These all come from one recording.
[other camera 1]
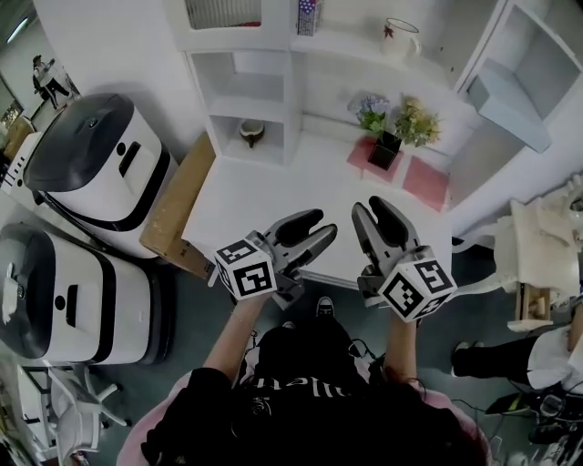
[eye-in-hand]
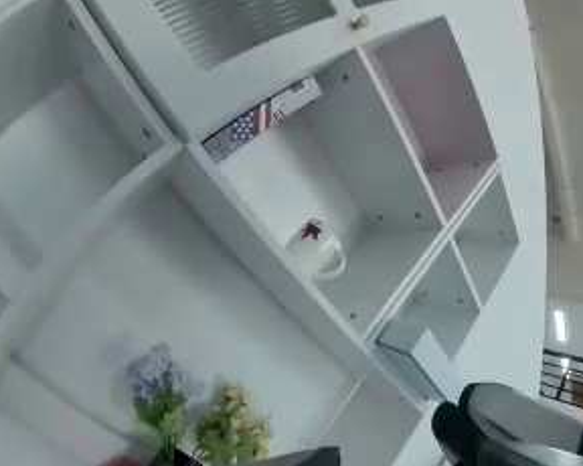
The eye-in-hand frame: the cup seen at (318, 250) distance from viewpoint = 20.4 inches
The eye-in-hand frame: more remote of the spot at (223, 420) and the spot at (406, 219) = the spot at (406, 219)
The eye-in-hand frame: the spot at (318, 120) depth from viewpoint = 27.7 inches
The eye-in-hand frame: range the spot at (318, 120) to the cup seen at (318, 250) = 13.3 inches
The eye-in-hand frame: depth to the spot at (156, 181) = 19.2 inches
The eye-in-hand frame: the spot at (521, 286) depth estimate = 52.0 inches
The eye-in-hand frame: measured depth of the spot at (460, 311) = 29.1 inches
